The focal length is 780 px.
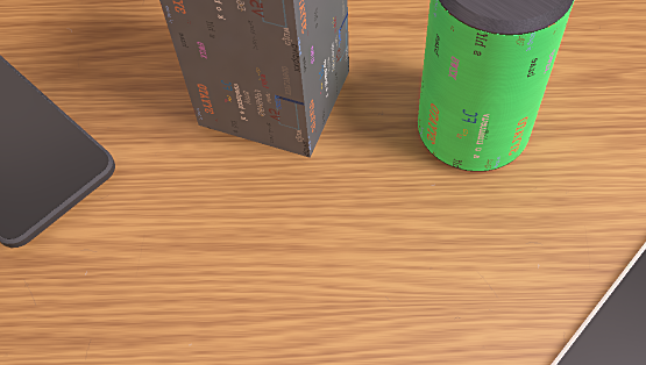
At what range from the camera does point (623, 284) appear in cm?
39.6

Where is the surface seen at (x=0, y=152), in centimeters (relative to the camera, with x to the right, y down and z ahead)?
(-18.5, -1.7, 45.6)

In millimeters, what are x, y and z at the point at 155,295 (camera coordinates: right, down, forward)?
(-88, 60, 414)

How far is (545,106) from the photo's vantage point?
1.532 ft

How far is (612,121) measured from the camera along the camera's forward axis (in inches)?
18.07

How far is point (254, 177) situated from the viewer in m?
0.450

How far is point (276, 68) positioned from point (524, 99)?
0.125 meters

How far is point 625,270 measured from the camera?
0.401m

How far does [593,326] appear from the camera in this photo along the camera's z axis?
0.385 metres

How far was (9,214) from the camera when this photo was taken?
0.434m

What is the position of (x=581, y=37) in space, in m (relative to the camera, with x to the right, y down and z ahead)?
(0.164, -0.092, 0.494)

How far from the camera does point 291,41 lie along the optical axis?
1.216ft

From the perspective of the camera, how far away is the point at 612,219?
16.74 inches
